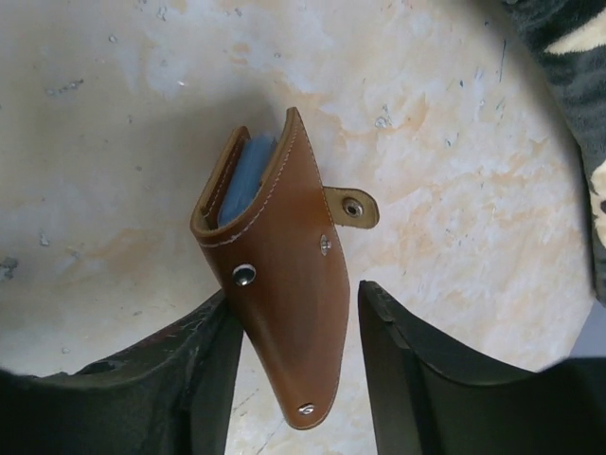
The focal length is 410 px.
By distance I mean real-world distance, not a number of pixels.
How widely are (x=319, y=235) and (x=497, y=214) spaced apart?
0.201 metres

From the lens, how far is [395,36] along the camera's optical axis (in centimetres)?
19.7

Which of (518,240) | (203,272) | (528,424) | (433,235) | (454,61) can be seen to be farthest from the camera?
(518,240)

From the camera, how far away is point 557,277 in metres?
0.408

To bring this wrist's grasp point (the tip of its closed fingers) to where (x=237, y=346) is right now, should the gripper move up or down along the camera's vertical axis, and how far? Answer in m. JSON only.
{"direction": "down", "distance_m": 0.018}

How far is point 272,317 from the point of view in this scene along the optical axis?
132mm

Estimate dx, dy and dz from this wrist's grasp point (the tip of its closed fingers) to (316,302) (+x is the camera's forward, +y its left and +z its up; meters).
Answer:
(0.008, -0.005, -0.007)

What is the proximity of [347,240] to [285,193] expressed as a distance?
99mm

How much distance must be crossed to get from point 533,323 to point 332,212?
0.338m

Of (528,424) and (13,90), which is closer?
(528,424)

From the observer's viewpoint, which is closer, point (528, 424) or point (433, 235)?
point (528, 424)

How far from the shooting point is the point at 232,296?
119 millimetres

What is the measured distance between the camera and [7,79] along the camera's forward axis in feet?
0.407

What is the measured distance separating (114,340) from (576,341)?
55.6cm

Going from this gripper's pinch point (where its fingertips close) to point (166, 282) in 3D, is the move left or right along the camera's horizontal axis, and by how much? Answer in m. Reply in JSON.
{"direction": "left", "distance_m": 0.058}

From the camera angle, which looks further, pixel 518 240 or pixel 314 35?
pixel 518 240

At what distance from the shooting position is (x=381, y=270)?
0.249 m

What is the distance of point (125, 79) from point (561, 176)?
0.345 meters

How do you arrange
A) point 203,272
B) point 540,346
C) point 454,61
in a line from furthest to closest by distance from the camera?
point 540,346 → point 454,61 → point 203,272

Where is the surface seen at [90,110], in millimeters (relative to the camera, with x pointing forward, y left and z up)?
(138, 71, 39)

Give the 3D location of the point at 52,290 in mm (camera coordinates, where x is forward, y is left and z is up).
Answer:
(150, 91, -23)

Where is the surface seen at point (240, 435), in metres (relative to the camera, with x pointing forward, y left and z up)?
(0.229, 0.035, -0.117)

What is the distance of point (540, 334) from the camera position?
43.3cm

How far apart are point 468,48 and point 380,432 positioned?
0.208 meters

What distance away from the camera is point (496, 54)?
0.243 m

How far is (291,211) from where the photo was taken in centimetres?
13.6

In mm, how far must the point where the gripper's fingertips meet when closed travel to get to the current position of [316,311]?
15
